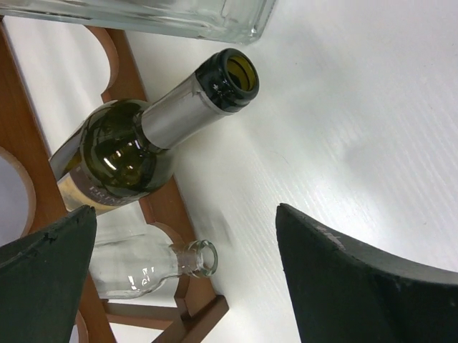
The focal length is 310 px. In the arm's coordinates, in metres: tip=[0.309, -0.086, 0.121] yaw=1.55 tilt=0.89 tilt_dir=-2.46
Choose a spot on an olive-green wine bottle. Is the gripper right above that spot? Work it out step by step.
Olive-green wine bottle: at (113, 161)
Going straight down, the gripper lands at: (275, 168)
Gap right in the picture ≈ -0.077 m
Gap up in the picture ≈ 0.011 m
Picture right, in the arm's axes = (cos(yaw), sin(yaw)) = (cos(1.55), sin(1.55)) = (0.021, 1.000)
Picture up, in the arm's axes = (-sin(yaw), cos(yaw)) = (-1.000, 0.021)
Move = gap right * picture right + gap up * picture up = -0.077 * (0.021, 1.000) + 0.011 * (-1.000, 0.021) = (-0.013, -0.077) m
Target = tip + move = (0.309, -0.086) + (-0.013, -0.077) = (0.296, -0.163) m
Length of the move = sqrt((-0.013)^2 + (-0.077)^2) = 0.078 m
Lined up (within 0.02 m)? 0.078 >= 0.02, so no
